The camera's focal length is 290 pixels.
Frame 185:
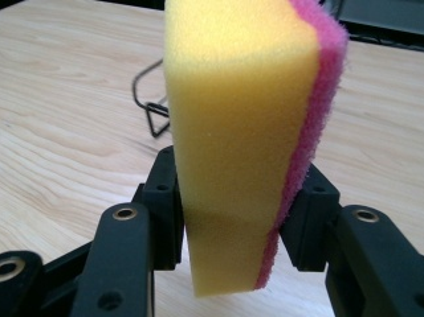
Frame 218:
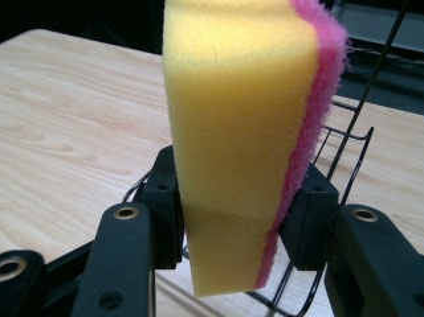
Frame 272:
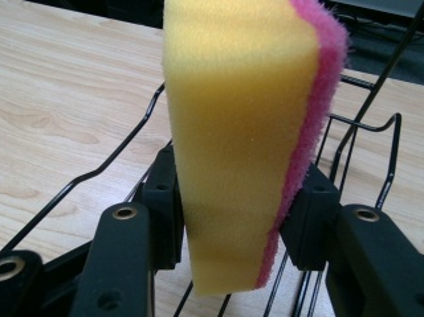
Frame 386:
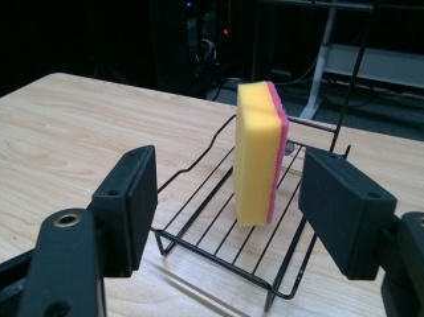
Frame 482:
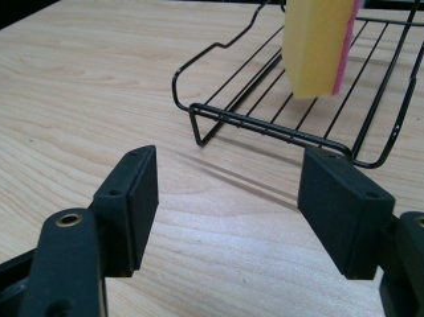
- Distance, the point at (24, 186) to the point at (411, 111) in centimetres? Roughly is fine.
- 32 cm
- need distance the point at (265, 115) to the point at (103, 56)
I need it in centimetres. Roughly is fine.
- 25 cm
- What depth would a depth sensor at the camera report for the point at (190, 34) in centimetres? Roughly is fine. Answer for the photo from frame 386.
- 169 cm
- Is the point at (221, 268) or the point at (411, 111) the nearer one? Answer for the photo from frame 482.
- the point at (221, 268)
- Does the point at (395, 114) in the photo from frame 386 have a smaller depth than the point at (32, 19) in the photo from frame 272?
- no
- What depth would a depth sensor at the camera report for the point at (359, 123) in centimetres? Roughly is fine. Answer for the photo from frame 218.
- 35 cm
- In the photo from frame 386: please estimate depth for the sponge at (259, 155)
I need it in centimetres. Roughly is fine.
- 21 cm
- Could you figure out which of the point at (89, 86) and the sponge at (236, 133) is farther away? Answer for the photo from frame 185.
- the point at (89, 86)
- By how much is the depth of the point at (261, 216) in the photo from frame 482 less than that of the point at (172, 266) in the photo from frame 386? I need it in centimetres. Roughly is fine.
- 9 cm
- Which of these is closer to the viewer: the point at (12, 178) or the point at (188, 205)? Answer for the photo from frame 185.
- the point at (188, 205)
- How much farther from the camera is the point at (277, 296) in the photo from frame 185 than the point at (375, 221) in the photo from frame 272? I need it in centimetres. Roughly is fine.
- 11 cm
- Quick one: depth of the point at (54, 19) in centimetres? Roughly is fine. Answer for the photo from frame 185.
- 52 cm
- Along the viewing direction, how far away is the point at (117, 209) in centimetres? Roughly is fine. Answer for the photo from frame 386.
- 7 cm
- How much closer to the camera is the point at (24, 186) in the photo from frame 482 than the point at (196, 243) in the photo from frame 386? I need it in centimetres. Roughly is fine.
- 6 cm
